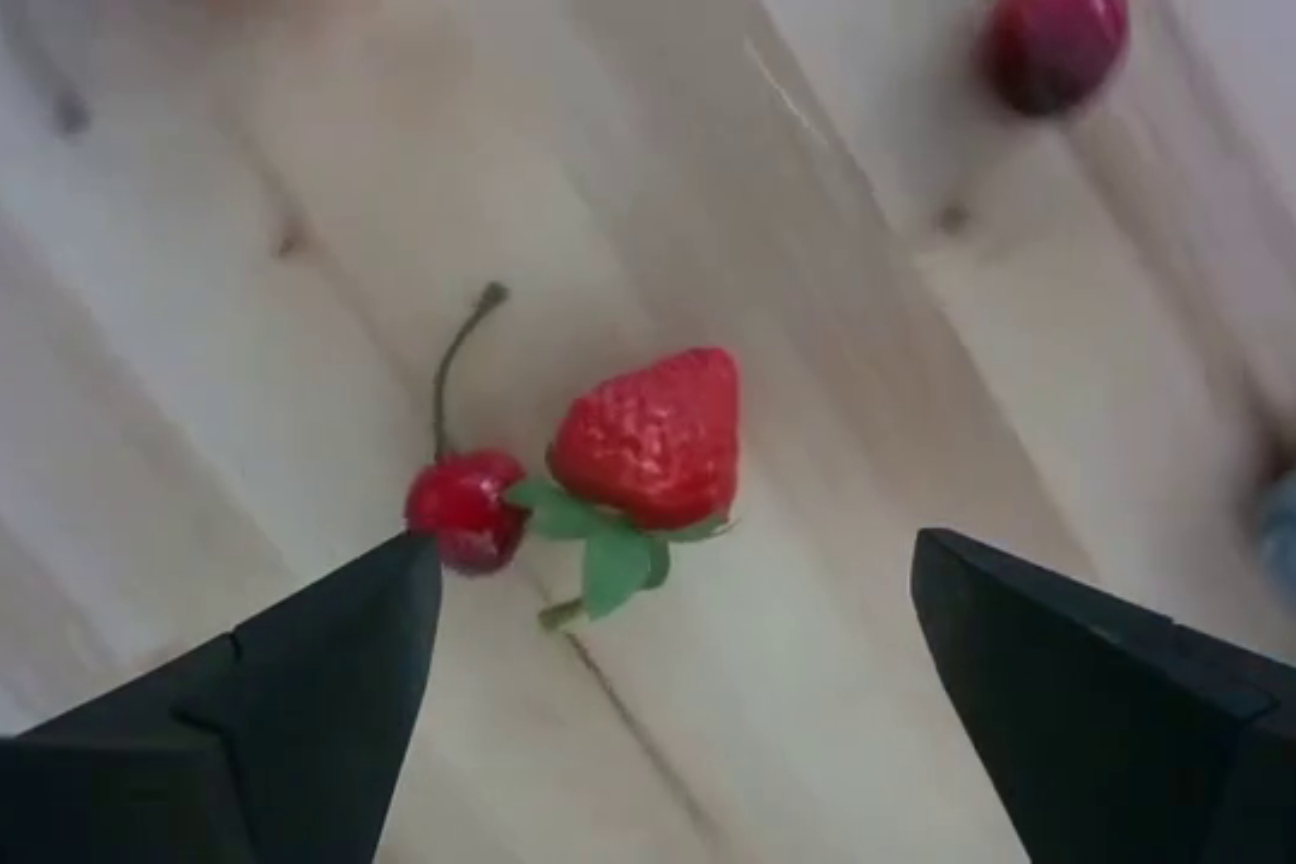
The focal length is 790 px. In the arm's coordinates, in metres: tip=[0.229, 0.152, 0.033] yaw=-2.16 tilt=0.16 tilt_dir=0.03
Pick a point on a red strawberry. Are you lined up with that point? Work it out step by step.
Red strawberry: pixel (646, 445)
Where the gripper would land: (699, 526)
Offset right in the picture ≈ -0.008 m
Offset up in the picture ≈ 0.012 m
Picture right, in the arm's axes = (cos(yaw), sin(yaw)) = (cos(-2.16), sin(-2.16)) = (-0.556, -0.831)
Picture up, in the arm's axes = (-sin(yaw), cos(yaw)) = (0.831, -0.556)
Move = offset right × picture right + offset up × picture up = -0.008 × (-0.556, -0.831) + 0.012 × (0.831, -0.556) = (0.014, 0.000) m
New position = tip + move = (0.229, 0.152) + (0.014, 0.000) = (0.243, 0.152) m
Distance to move = √(0.014² + 0.000²) = 0.014 m
Lined up (within 0.02 m)? 0.014 < 0.02, so yes
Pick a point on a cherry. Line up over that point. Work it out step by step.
Cherry: pixel (462, 510)
Where the gripper would land: (699, 526)
Offset right in the picture ≈ -0.041 m
Offset up in the picture ≈ -0.002 m
Picture right, in the arm's axes = (cos(yaw), sin(yaw)) = (cos(-2.16), sin(-2.16)) = (-0.556, -0.831)
Picture up, in the arm's axes = (-sin(yaw), cos(yaw)) = (0.831, -0.556)
Move = offset right × picture right + offset up × picture up = -0.041 × (-0.556, -0.831) + (-0.002) × (0.831, -0.556) = (0.021, 0.035) m
New position = tip + move = (0.229, 0.152) + (0.021, 0.035) = (0.250, 0.187) m
Distance to move = √(0.021² + 0.035²) = 0.041 m
Lined up already (within 0.02 m)? 0.041 ≥ 0.02, so no
